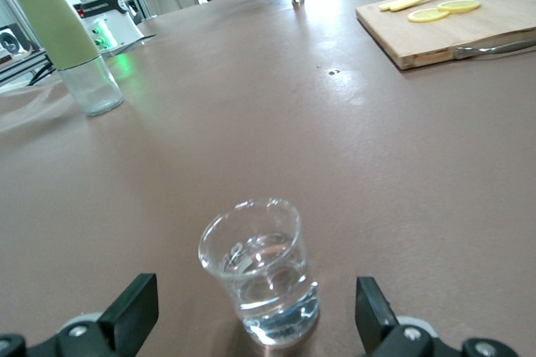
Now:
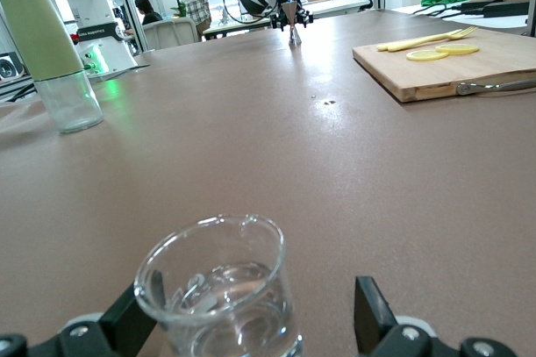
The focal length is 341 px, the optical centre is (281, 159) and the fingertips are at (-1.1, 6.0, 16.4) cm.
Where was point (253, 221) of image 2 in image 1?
[275, 203]
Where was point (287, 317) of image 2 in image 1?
[305, 270]
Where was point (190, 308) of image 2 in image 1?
[234, 266]
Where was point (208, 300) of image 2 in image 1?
[246, 260]
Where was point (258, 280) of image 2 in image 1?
[282, 243]
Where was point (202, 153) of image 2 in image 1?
[221, 131]
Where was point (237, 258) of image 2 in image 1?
[265, 229]
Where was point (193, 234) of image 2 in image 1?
[232, 216]
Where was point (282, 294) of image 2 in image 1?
[300, 254]
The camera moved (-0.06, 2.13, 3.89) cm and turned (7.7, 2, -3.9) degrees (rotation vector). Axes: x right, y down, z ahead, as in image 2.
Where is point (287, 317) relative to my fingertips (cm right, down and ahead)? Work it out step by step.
Match in image 1: (305, 270)
Lens distortion: small
Without the rotation = (305, 270) rotated by (-7.7, -2, 3.9) degrees = (284, 324)
Disparity in y = 324 - 317 = 7 px, too small to triangulate
Depth by eye: about 14.4 cm
Right of the camera = (x - centre x) * depth / focal length = (287 - 281) * 14.4 / 341 = 0.3 cm
Down from the camera = (y - centre y) * depth / focal length = (317 - 159) * 14.4 / 341 = 6.7 cm
From the fingertips = (right, down, depth) - fingertips = (0.3, 6.7, 14.4) - (-1.1, 6.0, 16.4) = (1.4, 0.7, -2.0) cm
Would closing now pinch that exact spot? yes
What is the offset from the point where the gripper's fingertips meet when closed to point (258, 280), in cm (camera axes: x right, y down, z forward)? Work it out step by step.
Match in image 1: (282, 243)
Lens distortion: small
Without the rotation = (282, 243) rotated by (-7.7, -2, 3.9) degrees = (262, 293)
Disparity in y = 293 - 280 = 13 px
Pixels from centre = 293 - 159 = 134 px
Depth = (focal length * move down - pixels from centre * move ahead) / disparity = (341 * 2.13 - 134 * 3.89) / 13 = (726.33 - 521.26) / 13 = 205.07 / 13 = 15.8 cm
Right of the camera = (x - centre x) * depth / focal length = (258 - 281) * 15.8 / 341 = -1.1 cm
Down from the camera = (y - centre y) * depth / focal length = (280 - 159) * 15.8 / 341 = 5.6 cm
From the fingertips = (right, down, depth) - fingertips = (-1.1, 5.6, 15.8) - (-1.1, 6.0, 16.4) = (0.0, -0.4, -0.6) cm
Would closing now pinch that exact spot? yes
